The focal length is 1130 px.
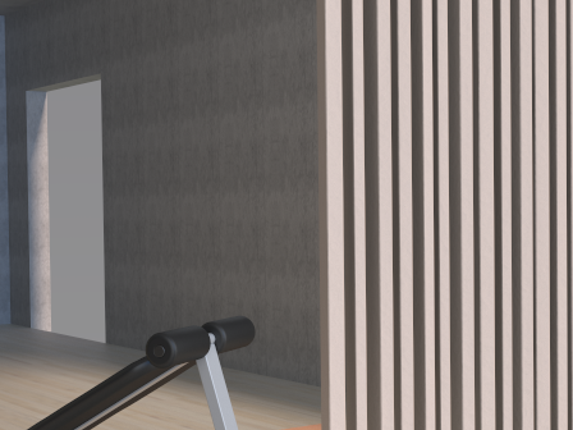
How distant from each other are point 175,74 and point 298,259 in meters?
1.83

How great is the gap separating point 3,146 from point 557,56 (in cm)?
926

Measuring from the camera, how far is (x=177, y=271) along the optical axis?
7.72 m

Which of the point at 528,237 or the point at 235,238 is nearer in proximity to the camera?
the point at 528,237

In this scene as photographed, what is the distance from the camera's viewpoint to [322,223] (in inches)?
45.3

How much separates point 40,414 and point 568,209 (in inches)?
185

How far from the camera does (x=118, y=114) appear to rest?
8375mm

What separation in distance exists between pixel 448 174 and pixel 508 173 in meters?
0.09

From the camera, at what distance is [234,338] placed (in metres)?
2.82

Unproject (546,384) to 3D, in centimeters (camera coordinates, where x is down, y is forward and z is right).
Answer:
(19, 130, 30)

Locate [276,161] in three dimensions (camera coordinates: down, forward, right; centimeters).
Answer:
(-31, 675, -6)

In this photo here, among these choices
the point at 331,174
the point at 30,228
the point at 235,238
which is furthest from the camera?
the point at 30,228

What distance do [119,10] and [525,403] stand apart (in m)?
7.41

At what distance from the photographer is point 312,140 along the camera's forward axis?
21.2 feet

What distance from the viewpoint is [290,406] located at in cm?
582

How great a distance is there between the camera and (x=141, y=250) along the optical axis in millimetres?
8124

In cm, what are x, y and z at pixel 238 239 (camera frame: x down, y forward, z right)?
(16, 709, -30)

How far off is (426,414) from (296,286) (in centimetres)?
543

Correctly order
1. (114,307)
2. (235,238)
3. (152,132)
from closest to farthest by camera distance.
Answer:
(235,238) → (152,132) → (114,307)

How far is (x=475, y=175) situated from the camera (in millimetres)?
1257

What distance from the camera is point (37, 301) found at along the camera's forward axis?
981cm

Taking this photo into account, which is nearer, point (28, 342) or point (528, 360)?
point (528, 360)
